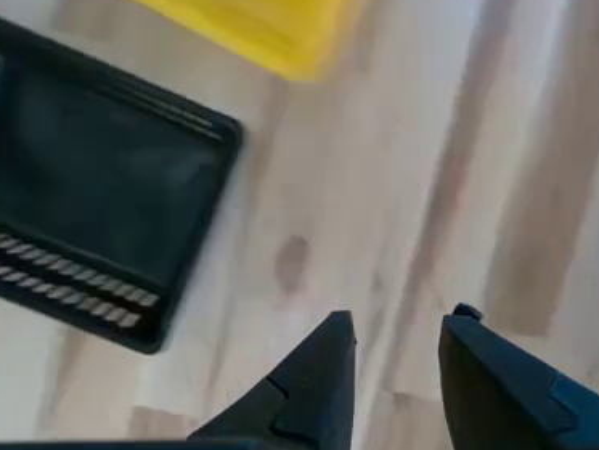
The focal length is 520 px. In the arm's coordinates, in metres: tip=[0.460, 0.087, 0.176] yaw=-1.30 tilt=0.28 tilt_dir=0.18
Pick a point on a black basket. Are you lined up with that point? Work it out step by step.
Black basket: pixel (31, 177)
Where the gripper would land: (360, 250)
Error right in the image ~ -0.174 m
Error up in the image ~ 0.039 m
Image right, in the arm's axes = (cos(yaw), sin(yaw)) = (cos(-1.30), sin(-1.30)) = (0.267, -0.964)
Image up, in the arm's axes = (-sin(yaw), cos(yaw)) = (0.964, 0.267)
Move = error right * image right + error up * image up = -0.174 * (0.267, -0.964) + 0.039 * (0.964, 0.267) = (-0.009, 0.178) m
New position = tip + move = (0.460, 0.087) + (-0.009, 0.178) = (0.451, 0.265) m
Length of the move = sqrt((-0.009)**2 + 0.178**2) = 0.178 m
Lined up (within 0.02 m)? 0.178 >= 0.02, so no
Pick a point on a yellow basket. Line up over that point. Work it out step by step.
Yellow basket: pixel (267, 0)
Where the gripper would land: (360, 250)
Error right in the image ~ -0.049 m
Error up in the image ~ 0.130 m
Image right, in the arm's axes = (cos(yaw), sin(yaw)) = (cos(-1.30), sin(-1.30)) = (0.267, -0.964)
Image up, in the arm's axes = (-sin(yaw), cos(yaw)) = (0.964, 0.267)
Move = error right * image right + error up * image up = -0.049 * (0.267, -0.964) + 0.130 * (0.964, 0.267) = (0.112, 0.082) m
New position = tip + move = (0.460, 0.087) + (0.112, 0.082) = (0.572, 0.169) m
Length of the move = sqrt(0.112**2 + 0.082**2) = 0.139 m
Lined up already (within 0.02 m)? 0.139 >= 0.02, so no
